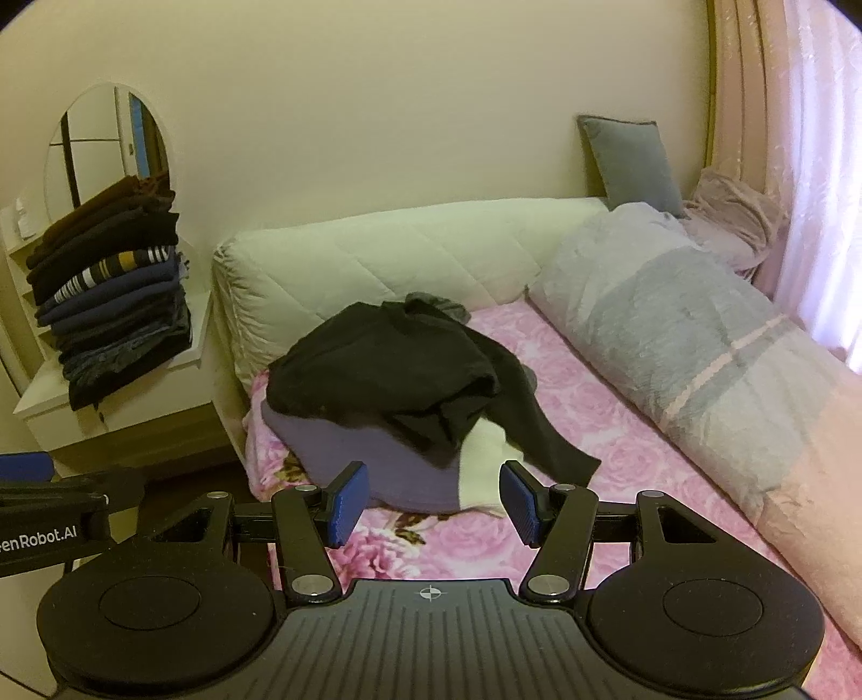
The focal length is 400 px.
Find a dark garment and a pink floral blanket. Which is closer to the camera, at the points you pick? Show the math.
Dark garment: pixel (408, 365), depth ≈ 69.7 cm
Pink floral blanket: pixel (390, 545), depth ≈ 57.5 cm
Depths: 57.5 < 69.7
Closer to the camera: pink floral blanket
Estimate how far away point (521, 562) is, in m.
0.543
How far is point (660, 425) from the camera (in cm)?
71.4
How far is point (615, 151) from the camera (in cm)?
110.9
